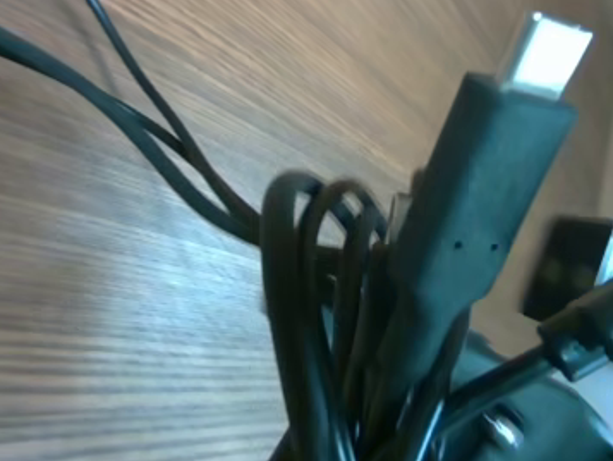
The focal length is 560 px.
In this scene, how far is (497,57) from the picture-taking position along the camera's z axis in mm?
493

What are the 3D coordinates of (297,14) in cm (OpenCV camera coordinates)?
(-0.4, -11.5, 29.6)

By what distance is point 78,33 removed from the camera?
0.700 ft

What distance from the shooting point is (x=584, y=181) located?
77.2cm

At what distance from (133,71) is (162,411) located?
0.151m

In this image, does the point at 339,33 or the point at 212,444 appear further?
the point at 339,33

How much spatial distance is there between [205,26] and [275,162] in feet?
0.251

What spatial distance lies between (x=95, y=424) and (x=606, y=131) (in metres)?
0.852

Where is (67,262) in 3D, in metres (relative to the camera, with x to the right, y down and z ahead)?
(-0.090, 0.012, 0.222)

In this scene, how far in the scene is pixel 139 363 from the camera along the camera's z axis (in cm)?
25.1

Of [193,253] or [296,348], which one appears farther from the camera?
[193,253]

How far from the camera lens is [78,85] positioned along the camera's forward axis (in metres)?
0.210

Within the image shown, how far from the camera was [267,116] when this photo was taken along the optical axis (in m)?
0.290

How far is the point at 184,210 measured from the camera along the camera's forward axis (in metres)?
0.258

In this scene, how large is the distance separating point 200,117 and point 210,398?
137 mm

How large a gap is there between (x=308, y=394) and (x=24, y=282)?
174 mm

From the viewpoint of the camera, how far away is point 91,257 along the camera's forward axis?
0.228 metres

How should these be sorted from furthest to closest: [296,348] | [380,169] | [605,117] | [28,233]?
[605,117]
[380,169]
[28,233]
[296,348]

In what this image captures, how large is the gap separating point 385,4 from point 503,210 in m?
0.310

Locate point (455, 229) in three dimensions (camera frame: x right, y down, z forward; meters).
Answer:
(0.022, 0.000, 0.079)

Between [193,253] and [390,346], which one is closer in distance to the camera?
[390,346]

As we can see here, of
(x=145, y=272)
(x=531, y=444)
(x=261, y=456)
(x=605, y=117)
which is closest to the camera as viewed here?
(x=531, y=444)

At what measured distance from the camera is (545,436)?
14.1 cm
